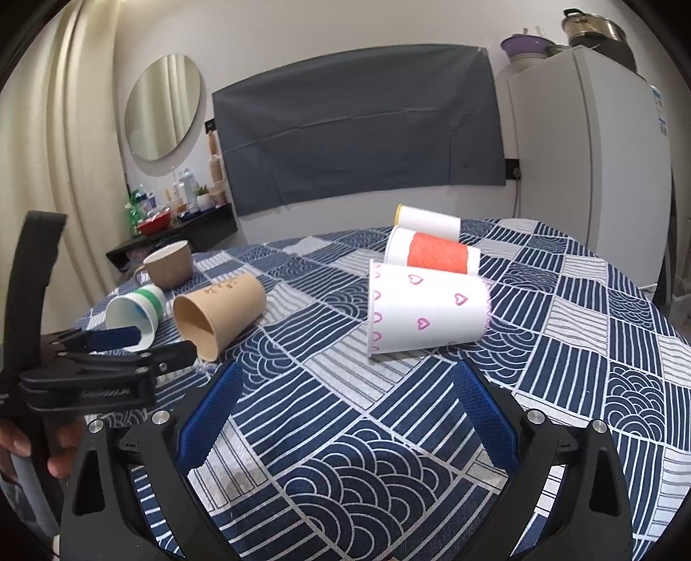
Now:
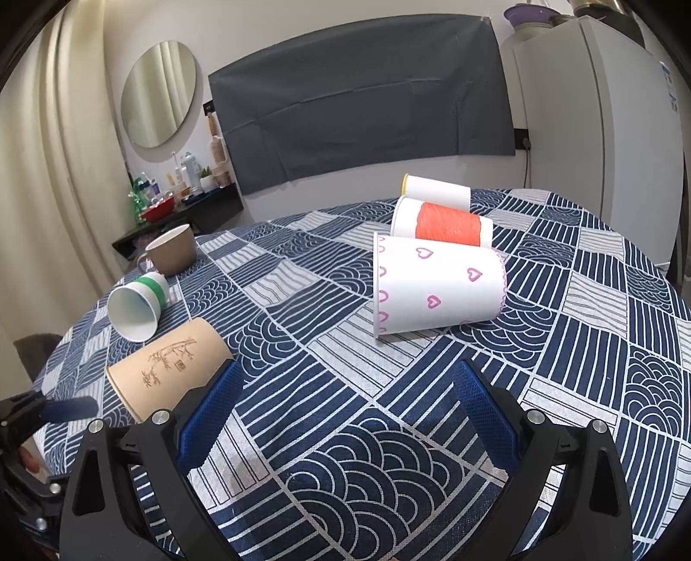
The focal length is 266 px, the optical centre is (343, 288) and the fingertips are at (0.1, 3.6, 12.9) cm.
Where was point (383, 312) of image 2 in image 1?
[377, 332]
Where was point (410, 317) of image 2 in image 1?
[401, 337]
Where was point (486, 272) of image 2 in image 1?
[472, 297]
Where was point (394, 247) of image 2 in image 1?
[388, 273]
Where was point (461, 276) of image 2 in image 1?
[448, 301]
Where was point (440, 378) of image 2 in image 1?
[428, 393]
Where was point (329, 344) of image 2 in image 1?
[324, 362]
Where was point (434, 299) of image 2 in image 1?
[423, 321]
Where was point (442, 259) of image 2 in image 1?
[432, 285]
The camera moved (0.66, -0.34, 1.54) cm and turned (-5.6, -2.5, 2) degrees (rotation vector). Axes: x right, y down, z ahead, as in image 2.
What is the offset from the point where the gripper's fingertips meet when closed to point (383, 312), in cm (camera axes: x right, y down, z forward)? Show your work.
In image 1: (377, 332)
Lens distortion: small
Corrected for the turn = (377, 332) rotated by (5.6, 2.5, -2) degrees = (389, 304)
Shift in y = 304 - 312 = -8 px, too small to triangulate
Depth ≈ 16.0 cm
Right of the camera = (x - centre x) * depth / focal length = (383 - 343) * 16.0 / 266 = 2.4 cm
Down from the camera = (y - centre y) * depth / focal length = (312 - 288) * 16.0 / 266 = 1.4 cm
Offset = (right, down, depth) - fingertips = (2.4, 1.4, 16.0) - (0.1, 3.6, 12.9) = (2.3, -2.2, 3.1) cm
Would closing now pinch that exact spot? no
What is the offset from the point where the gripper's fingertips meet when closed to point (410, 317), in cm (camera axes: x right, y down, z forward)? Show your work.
In image 1: (401, 337)
Lens distortion: small
Corrected for the turn = (401, 337) rotated by (5.6, 2.5, -2) degrees = (414, 309)
Shift in y = 309 - 317 = -8 px, too small to triangulate
Depth ≈ 16.3 cm
Right of the camera = (x - centre x) * depth / focal length = (410 - 343) * 16.3 / 266 = 4.1 cm
Down from the camera = (y - centre y) * depth / focal length = (317 - 288) * 16.3 / 266 = 1.8 cm
Offset = (right, down, depth) - fingertips = (4.1, 1.8, 16.3) - (0.1, 3.6, 12.9) = (4.0, -1.8, 3.4) cm
Would closing now pinch that exact spot? no
